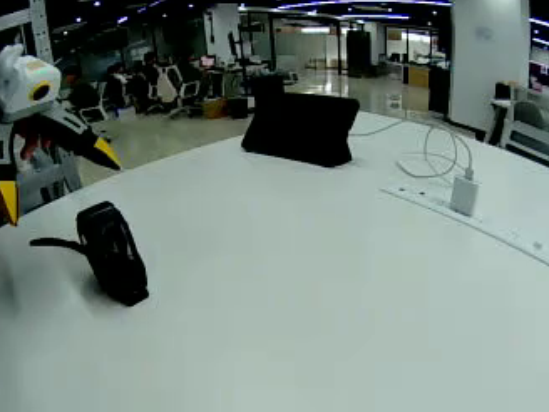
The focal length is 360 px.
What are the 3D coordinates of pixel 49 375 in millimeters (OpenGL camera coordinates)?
(-191, -136, -231)

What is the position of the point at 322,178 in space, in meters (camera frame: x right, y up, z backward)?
(0.081, 0.049, -0.604)

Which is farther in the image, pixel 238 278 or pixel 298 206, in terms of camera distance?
pixel 298 206

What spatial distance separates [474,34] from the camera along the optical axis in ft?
14.392

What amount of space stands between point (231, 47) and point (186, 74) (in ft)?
3.409

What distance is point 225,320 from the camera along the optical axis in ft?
0.970

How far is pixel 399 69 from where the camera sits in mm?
6006

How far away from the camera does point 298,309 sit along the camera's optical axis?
1.014ft

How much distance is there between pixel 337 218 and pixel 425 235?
120 mm

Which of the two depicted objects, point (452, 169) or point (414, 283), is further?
point (452, 169)

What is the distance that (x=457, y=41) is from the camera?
4.609 m

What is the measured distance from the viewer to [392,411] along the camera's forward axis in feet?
0.681

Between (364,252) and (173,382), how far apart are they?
252 mm

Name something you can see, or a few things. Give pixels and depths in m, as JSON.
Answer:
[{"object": "tape measure", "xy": [111, 250], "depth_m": 0.307}]

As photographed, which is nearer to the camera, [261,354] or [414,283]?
[261,354]

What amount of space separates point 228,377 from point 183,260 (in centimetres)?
17.5

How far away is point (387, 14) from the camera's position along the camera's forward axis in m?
5.748

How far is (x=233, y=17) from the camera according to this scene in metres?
5.928
